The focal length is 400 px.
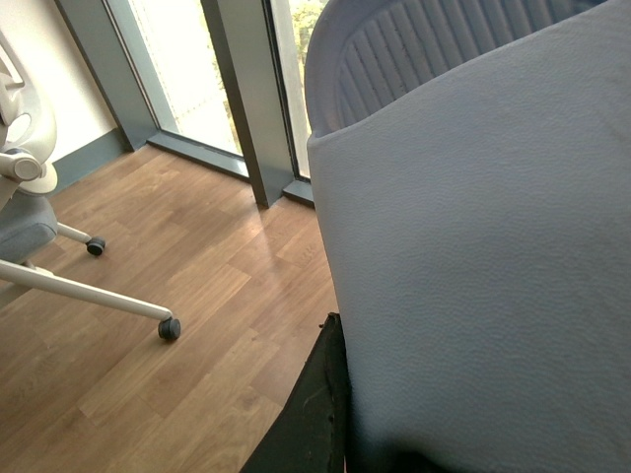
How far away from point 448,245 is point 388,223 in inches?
0.47

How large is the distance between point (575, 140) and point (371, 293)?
0.04 meters

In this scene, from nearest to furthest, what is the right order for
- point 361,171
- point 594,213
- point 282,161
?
point 594,213 → point 361,171 → point 282,161

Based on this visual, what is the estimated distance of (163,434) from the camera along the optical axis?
2.594ft

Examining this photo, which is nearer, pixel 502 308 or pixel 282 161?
pixel 502 308

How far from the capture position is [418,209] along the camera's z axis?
7.0cm

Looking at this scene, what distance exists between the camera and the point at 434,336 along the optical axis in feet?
0.22

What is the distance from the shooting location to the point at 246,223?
1.25 m

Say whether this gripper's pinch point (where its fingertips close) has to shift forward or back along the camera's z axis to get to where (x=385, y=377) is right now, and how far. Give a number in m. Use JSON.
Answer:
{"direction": "back", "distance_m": 0.031}

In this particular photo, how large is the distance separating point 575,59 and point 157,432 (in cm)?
91.6

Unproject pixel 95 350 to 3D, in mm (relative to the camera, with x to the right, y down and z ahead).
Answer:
(-543, 266, 962)

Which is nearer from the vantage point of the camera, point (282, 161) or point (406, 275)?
point (406, 275)

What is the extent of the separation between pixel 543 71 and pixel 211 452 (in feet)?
2.78

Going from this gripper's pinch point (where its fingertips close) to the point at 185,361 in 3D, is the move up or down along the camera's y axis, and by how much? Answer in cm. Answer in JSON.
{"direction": "down", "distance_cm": 25.4}

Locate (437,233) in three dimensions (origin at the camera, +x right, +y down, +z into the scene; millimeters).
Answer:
(21, -2, 67)

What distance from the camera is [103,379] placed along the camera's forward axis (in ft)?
2.95

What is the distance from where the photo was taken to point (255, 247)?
1162mm

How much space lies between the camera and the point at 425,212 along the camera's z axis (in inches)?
2.72

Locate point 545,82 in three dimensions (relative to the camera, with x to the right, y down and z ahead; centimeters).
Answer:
(3.8, -2.6, 6.4)

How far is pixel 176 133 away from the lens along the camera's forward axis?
1687 mm

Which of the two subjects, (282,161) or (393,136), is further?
(282,161)

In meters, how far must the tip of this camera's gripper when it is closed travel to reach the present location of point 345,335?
0.02

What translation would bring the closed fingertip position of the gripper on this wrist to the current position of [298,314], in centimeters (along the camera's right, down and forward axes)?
(-5.1, 15.7, 87.0)

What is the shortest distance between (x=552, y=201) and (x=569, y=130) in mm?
12

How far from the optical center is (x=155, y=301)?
3.449 feet

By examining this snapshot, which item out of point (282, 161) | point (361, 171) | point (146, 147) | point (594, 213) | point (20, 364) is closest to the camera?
point (594, 213)

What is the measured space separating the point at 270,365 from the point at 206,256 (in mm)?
425
